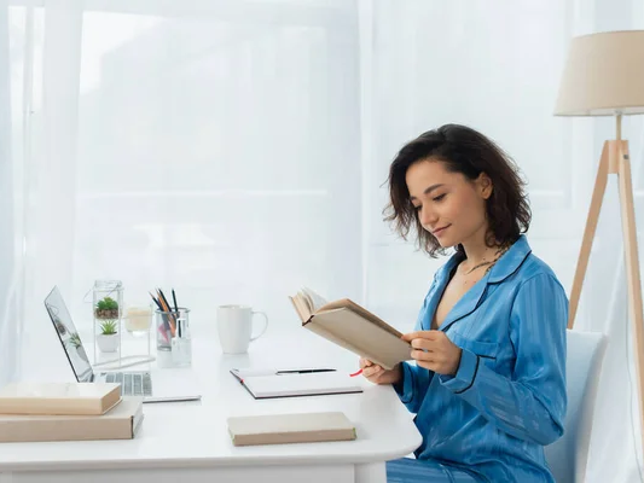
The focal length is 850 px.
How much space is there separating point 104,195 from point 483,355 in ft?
5.52

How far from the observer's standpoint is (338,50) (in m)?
2.93

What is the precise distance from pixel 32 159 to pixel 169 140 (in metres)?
0.44

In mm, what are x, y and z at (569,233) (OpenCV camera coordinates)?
(925, -29, 3163)

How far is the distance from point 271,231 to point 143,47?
2.44 feet

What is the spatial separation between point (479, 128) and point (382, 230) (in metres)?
0.53

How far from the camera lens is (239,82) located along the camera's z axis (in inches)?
113

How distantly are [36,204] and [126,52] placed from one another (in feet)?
1.89

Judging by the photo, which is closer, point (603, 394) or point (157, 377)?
point (157, 377)

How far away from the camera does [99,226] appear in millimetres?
2808

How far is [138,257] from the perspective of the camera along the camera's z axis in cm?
284

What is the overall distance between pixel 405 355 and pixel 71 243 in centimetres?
157

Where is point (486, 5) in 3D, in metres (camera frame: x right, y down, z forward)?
(0.59, -0.85, 3.04)

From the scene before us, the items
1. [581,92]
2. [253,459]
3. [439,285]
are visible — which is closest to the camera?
[253,459]

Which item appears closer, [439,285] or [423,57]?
[439,285]

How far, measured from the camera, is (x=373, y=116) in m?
2.97

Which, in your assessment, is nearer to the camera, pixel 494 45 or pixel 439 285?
pixel 439 285

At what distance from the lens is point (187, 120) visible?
2.84m

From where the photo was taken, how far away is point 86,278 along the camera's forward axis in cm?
279

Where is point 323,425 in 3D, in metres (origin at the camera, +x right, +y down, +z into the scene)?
(0.00, 0.27, 1.24)

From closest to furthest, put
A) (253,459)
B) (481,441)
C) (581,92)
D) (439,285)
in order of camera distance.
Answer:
(253,459), (481,441), (439,285), (581,92)

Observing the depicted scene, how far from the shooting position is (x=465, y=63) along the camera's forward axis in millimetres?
3040

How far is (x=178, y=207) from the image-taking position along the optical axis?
9.36ft
